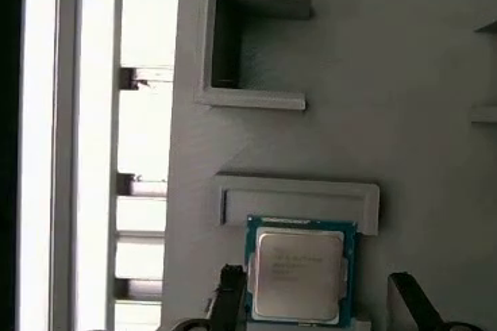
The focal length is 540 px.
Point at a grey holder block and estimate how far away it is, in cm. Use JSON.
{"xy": [242, 196], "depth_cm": 18.6}
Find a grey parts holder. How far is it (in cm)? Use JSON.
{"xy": [237, 3], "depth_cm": 17.3}
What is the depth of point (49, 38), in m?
0.20
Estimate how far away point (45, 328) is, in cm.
20.2
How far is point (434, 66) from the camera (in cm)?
19.4
